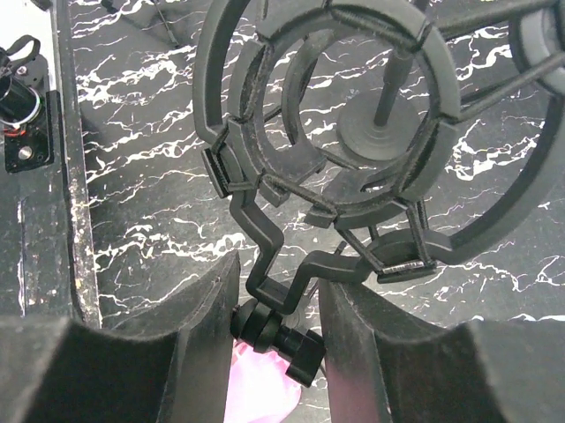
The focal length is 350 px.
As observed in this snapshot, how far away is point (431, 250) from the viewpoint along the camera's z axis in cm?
9.6

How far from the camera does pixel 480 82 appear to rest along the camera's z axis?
472mm

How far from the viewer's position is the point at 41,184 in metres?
0.50

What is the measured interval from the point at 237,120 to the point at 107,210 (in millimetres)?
445

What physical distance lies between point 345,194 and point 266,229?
28mm

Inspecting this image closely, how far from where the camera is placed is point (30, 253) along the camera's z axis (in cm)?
47.0

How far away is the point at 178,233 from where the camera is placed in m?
0.46

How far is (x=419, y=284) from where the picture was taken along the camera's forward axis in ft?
1.34

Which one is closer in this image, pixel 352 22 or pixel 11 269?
pixel 352 22

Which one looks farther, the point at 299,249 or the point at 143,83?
the point at 143,83

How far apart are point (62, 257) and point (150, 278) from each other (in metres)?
0.13

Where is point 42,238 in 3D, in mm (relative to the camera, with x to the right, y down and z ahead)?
(-333, 32, 475)

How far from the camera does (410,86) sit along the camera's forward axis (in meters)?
0.48

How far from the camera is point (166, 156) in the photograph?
48.7 cm

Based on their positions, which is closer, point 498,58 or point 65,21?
point 498,58

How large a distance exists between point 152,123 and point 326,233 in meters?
0.30

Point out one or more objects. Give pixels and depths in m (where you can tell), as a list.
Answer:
- bracket (262, 256): 0.113 m
- empty ring mount (232, 171)

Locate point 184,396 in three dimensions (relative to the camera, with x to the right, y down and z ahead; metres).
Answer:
(-0.018, 0.033, 0.063)
